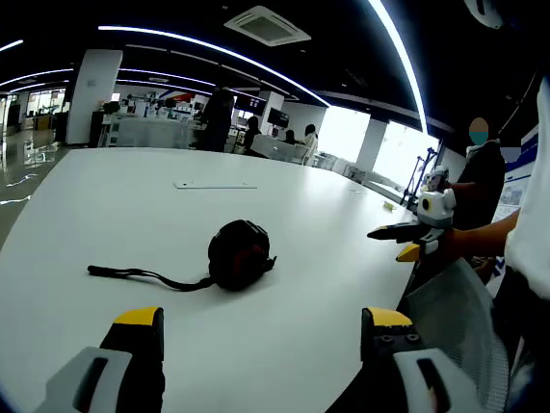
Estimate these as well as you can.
Prompt: Any idea how far the spot at (156, 227) is from the spot at (412, 93)?
1) 1011.3 centimetres 2) 541.3 centimetres
Response: 2

Prompt: What's the depth of the spot at (154, 160) in this frame?
1) 71.8 centimetres 2) 132.0 centimetres
Response: 1

Prompt: Is distance camera to the spot at (121, 308) smaller than 8 centimetres?
1) Yes 2) No
Response: 2

Prompt: How far does the camera sit from the spot at (366, 224)?
1) 73.5 centimetres 2) 148.0 centimetres
Response: 1

Prompt: Estimate how far from the lens the spot at (412, 93) is.
1) 610.0 centimetres 2) 343.1 centimetres 3) 1084.4 centimetres
Response: 2

Prompt: How far are the spot at (366, 224) and the spot at (121, 308) from each other?
1) 78.5 centimetres 2) 37.8 centimetres
Response: 1

Prompt: Estimate the camera's range to the spot at (291, 304).
1) 15.8 centimetres 2) 26.5 centimetres 3) 44.2 centimetres 4) 73.8 centimetres
Response: 2

